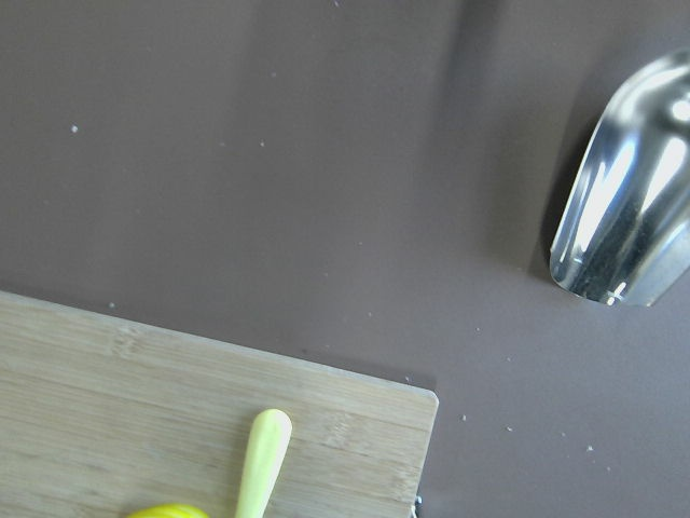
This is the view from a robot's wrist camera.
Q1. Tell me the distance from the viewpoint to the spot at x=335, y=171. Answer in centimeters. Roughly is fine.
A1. 31

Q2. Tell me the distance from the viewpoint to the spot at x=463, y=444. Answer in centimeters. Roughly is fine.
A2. 31

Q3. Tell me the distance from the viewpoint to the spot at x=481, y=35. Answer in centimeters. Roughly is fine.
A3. 30

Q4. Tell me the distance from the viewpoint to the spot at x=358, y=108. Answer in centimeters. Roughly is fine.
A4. 30

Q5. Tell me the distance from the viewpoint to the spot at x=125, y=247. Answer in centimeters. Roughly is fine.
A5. 31

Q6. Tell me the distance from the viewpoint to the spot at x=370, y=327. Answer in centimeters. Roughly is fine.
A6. 31

